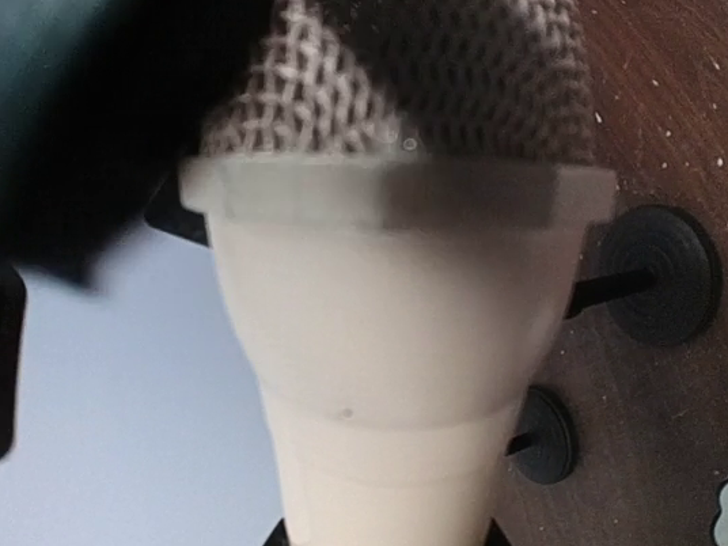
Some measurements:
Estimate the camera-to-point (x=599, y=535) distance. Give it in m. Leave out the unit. 0.369
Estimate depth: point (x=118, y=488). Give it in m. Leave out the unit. 0.583
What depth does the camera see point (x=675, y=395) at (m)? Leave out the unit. 0.292
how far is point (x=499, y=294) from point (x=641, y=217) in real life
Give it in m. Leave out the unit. 0.328
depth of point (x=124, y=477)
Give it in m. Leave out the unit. 0.593
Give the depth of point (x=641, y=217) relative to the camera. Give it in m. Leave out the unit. 0.299
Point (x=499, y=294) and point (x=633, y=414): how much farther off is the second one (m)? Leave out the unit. 0.295
